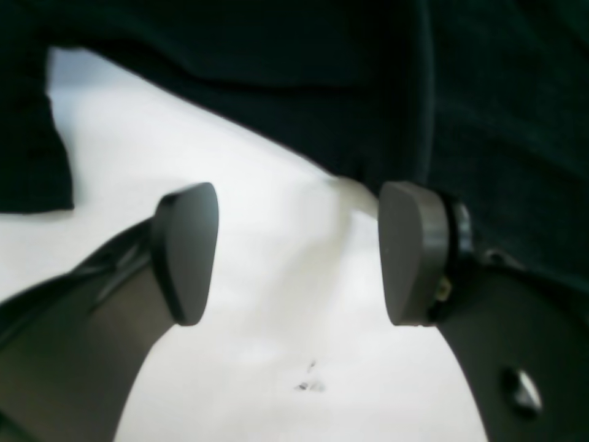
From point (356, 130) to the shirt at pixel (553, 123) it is 8.8 centimetres.
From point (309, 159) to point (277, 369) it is 9.9 centimetres.
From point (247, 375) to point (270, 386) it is 1.2 centimetres.
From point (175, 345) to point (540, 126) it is 19.3 centimetres.
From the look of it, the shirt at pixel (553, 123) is 14.3 centimetres from the camera.
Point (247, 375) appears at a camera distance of 15.7 centimetres.
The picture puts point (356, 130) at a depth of 14.4 centimetres.
